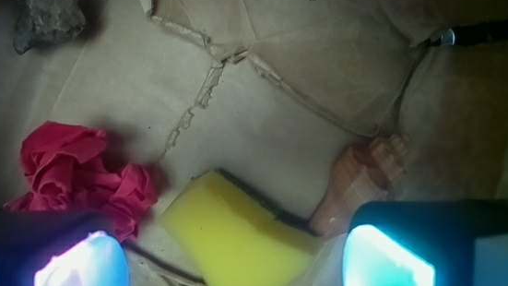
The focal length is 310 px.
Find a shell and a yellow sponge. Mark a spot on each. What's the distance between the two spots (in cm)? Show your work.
Shell: at (359, 179), depth ≈ 12.9 cm
Yellow sponge: at (239, 244), depth ≈ 12.0 cm
Offset across the image ≈ 5.7 cm
Depth offset = 12.9 - 12.0 = 0.9 cm
Total distance = √(offset across the image² + depth offset²) = √(5.7² + 0.9²) = 5.8 cm
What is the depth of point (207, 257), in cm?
12.1
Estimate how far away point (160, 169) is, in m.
0.151
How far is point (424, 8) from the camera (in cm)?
12.7
